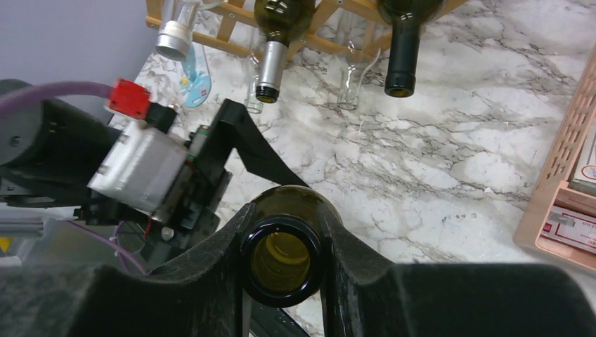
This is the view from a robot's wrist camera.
The distance between the lens and pixel x=332, y=229 is 11.3 centimeters.
Pixel x=239, y=265 and pixel x=332, y=229 are 3.6 centimeters apart.
The camera sees pixel x=205, y=17 at a depth of 65.3 centimeters.
The estimated depth of pixel x=225, y=76 from the camera is 60.1 centimeters.
The Euclidean distance from pixel x=294, y=136 to pixel x=205, y=17 measures 36.1 centimeters.
